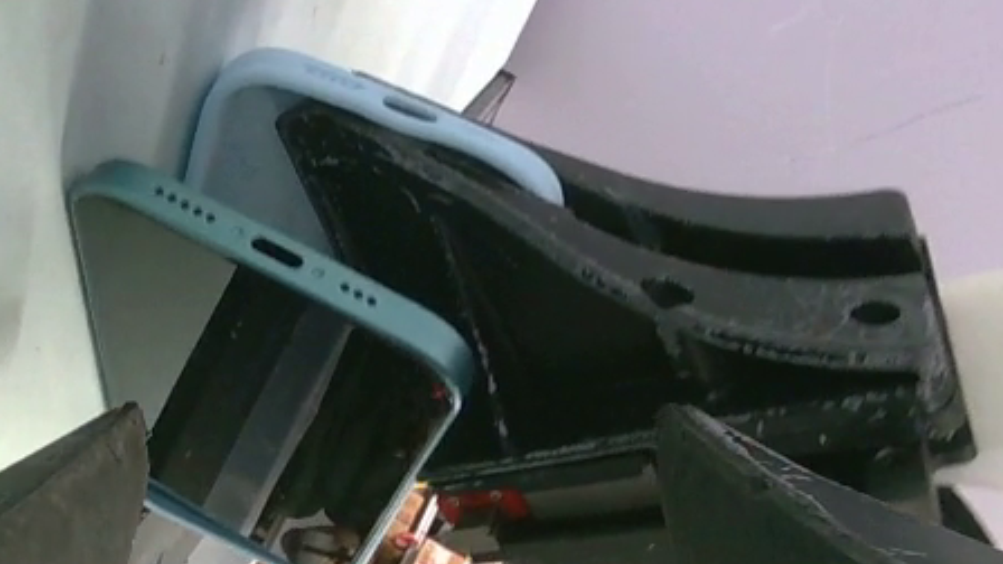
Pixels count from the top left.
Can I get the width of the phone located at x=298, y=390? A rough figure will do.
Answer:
Approx. 7 centimetres
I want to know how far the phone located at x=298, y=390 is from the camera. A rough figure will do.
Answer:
Approx. 17 centimetres
